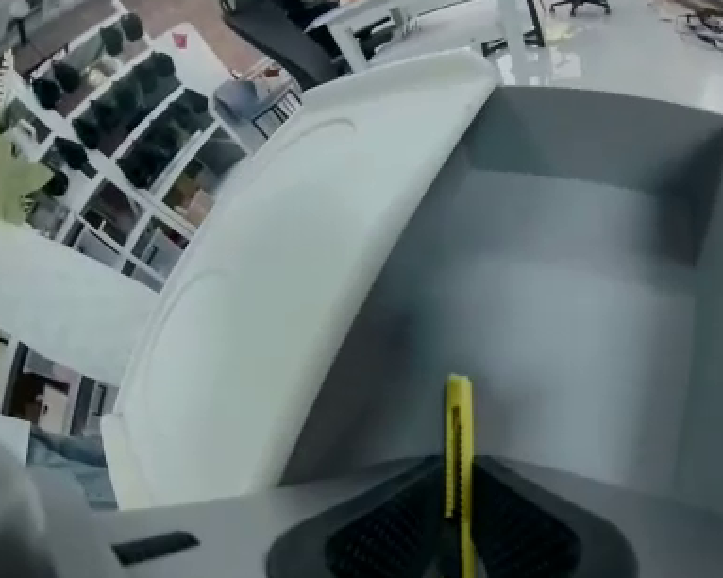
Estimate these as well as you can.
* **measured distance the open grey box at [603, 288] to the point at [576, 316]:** 1.9 centimeters
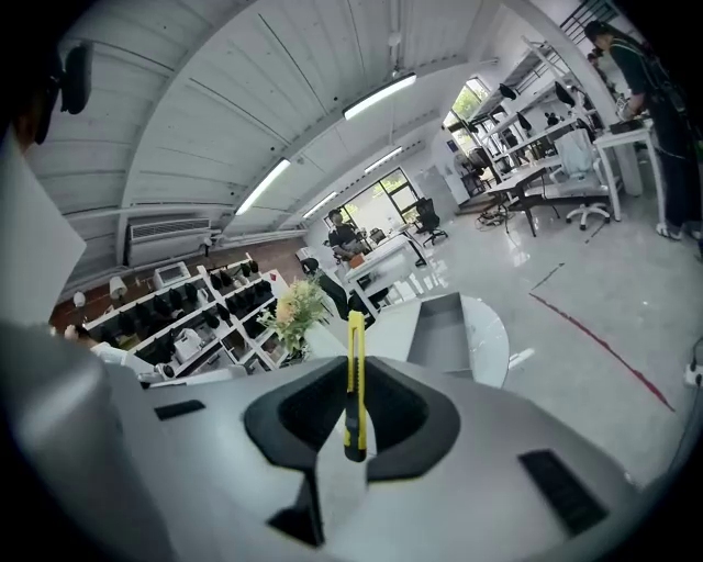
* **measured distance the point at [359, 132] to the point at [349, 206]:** 206.2 centimeters
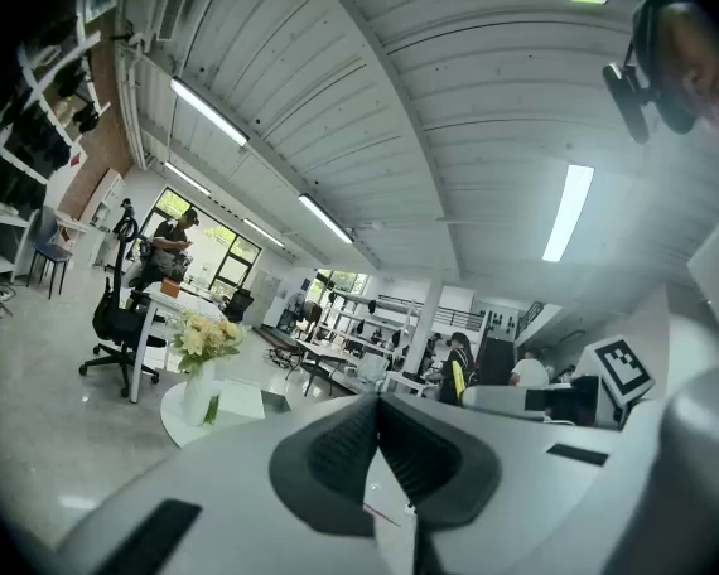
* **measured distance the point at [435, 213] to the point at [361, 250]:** 200.5 centimeters
